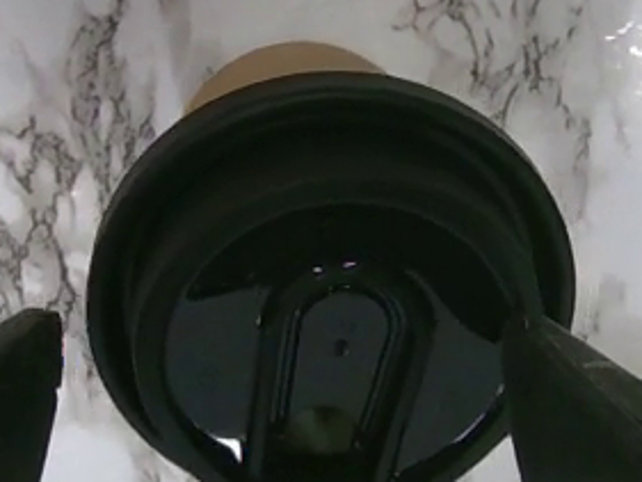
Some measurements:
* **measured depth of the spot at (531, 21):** 9.3 in
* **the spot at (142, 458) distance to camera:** 12.0 in
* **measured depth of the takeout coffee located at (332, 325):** 6.1 in
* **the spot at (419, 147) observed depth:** 5.9 in
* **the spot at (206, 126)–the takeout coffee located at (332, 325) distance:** 1.6 in
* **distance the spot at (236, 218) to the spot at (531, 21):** 5.0 in
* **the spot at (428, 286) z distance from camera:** 6.0 in
